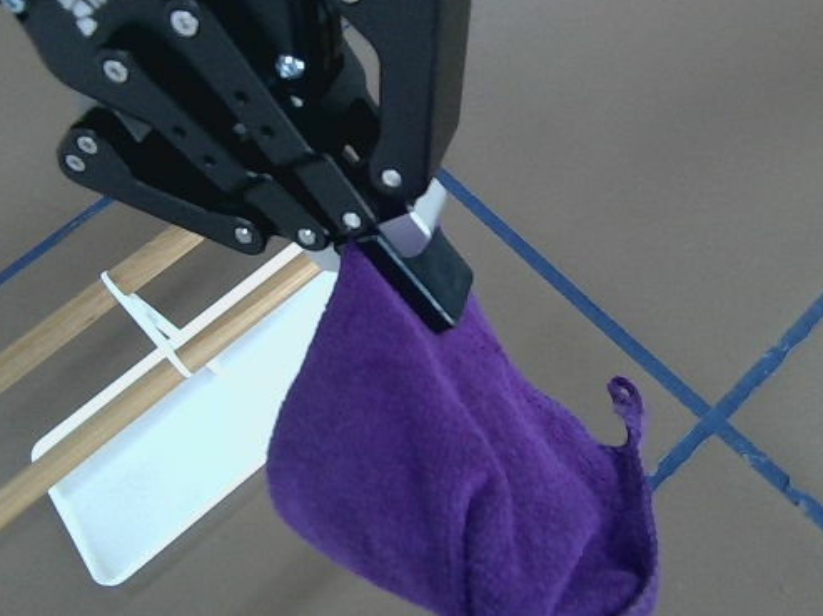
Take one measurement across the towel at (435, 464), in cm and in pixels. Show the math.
True size ≈ 9.9 cm
Edge pixels: (288, 395), (656, 568)
Apparent size = √((656 - 288)² + (568 - 395)²) = 407 px
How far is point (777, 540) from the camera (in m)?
0.40
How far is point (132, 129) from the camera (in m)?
0.18
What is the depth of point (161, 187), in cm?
18.6
